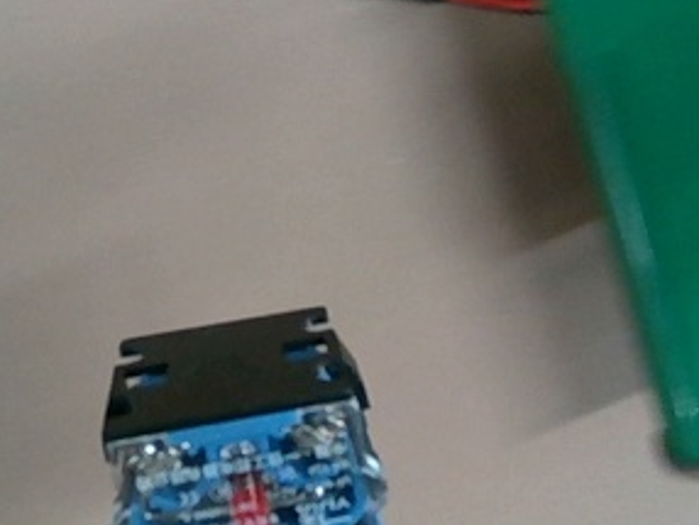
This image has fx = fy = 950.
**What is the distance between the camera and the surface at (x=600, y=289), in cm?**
32.4

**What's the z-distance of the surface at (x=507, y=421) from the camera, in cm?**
33.8

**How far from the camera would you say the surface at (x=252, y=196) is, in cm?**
28.5

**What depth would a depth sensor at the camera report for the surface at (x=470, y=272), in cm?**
31.1

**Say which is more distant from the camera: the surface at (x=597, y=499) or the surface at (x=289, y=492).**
surface at (x=597, y=499)

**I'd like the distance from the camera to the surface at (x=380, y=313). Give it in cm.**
31.0

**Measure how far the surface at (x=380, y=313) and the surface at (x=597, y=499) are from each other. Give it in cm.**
12.1

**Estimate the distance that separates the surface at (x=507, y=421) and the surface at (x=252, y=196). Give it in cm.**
12.5

